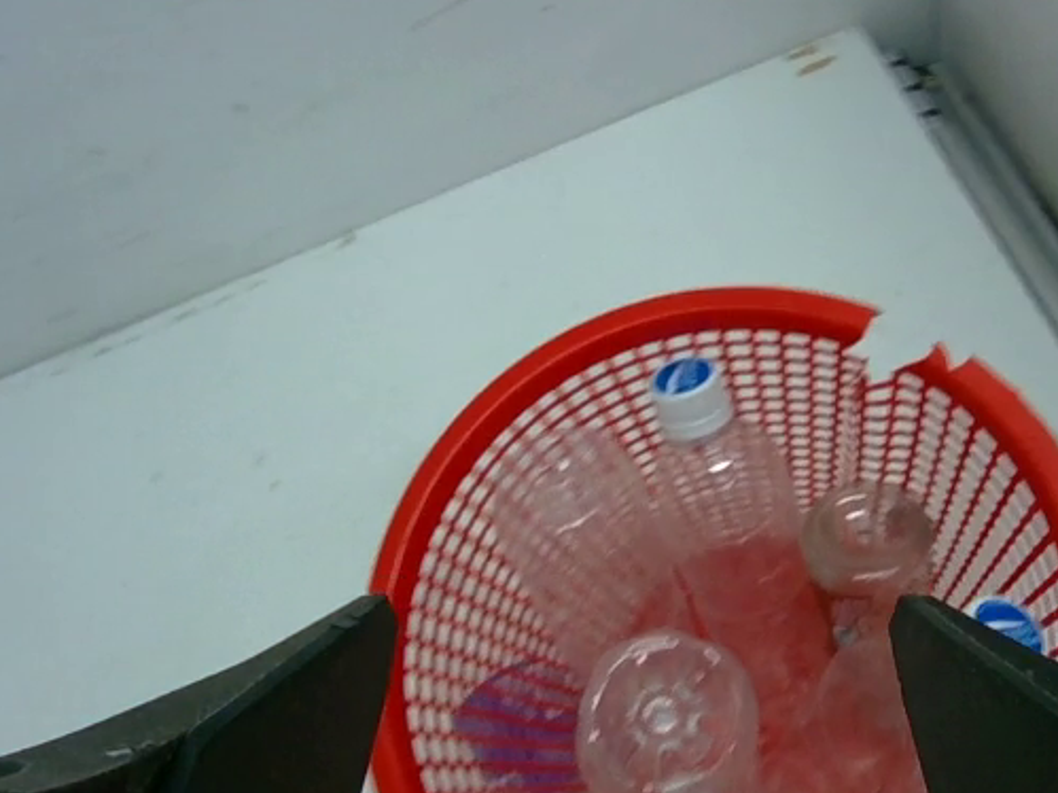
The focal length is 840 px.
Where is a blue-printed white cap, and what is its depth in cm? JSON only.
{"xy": [694, 403], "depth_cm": 32.0}
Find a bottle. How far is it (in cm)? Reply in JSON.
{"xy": [666, 741], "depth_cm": 27.8}
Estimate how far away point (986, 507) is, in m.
0.318
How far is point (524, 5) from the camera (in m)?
0.581
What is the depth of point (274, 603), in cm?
56.4
